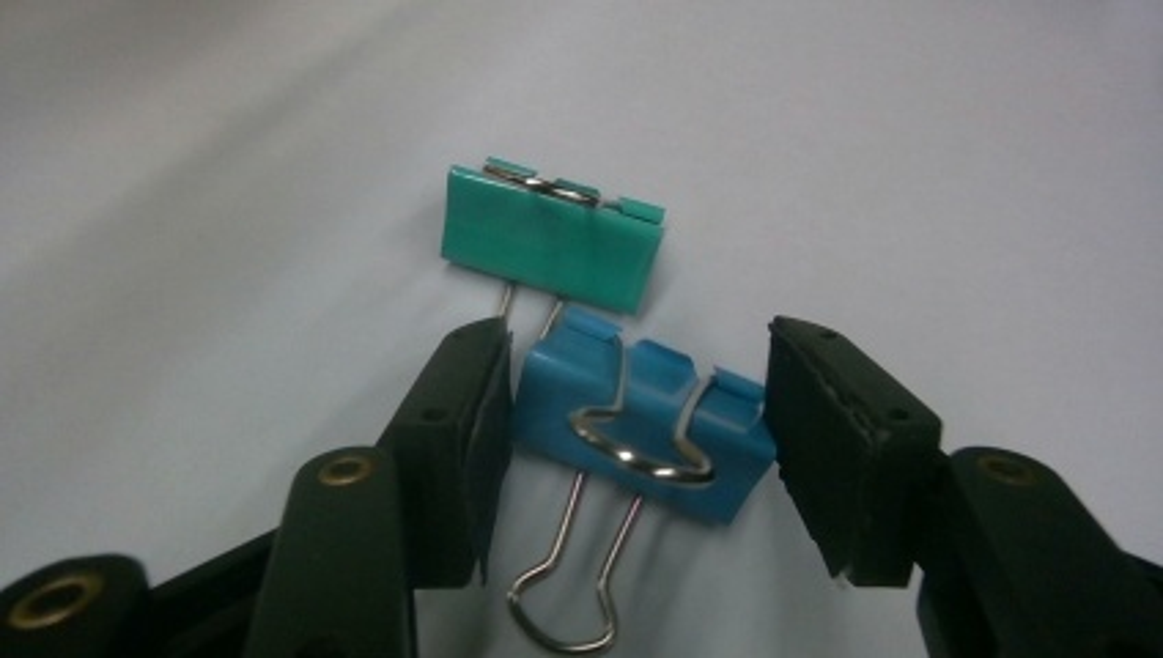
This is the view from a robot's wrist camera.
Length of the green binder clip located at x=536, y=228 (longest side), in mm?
41mm.
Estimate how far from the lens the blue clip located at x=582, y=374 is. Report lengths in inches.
It's 3.5in away.
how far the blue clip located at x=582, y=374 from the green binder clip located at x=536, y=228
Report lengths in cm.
Best guess: 3.9cm.
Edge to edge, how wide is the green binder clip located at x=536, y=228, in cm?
Probably around 2.1cm.
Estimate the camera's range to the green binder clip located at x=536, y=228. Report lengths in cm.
Maybe 11.6cm.
